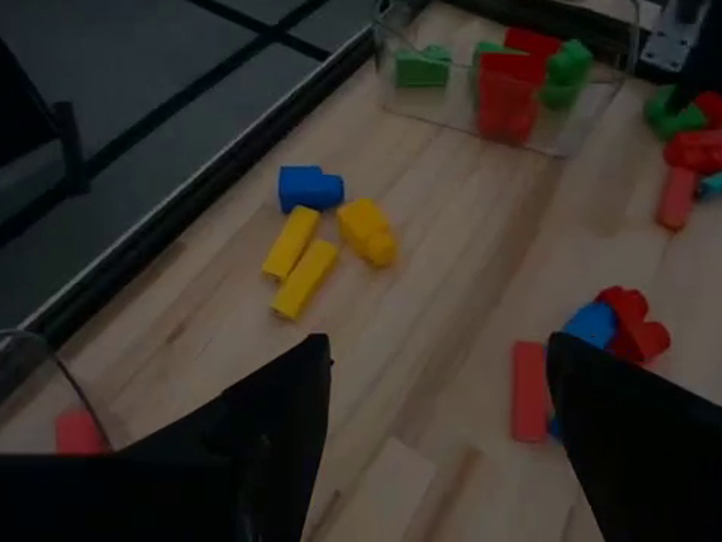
(1) Based on this wrist cam shot, is the blue block near (590, 324) left of where the TCP is now?
Solution: no
(2) How far apart are the jaw tips and the red stub near (78, 441) in metres? A rough figure will do. Reply in plain English.
Solution: That's about 0.32 m.
(3) I'm trying to aim at the red block near (530, 398) — tell me the sideways and up/down shift. (Unit: metres) A rough figure will do. Reply in plain English.
Solution: 0.09 m to the right and 0.16 m down, roughly.
(4) Distance the end effector must still advance to come level with the red block near (530, 398) in metres? A rough figure will do. Reply in plain English.
Solution: Looks like 0.22 m.
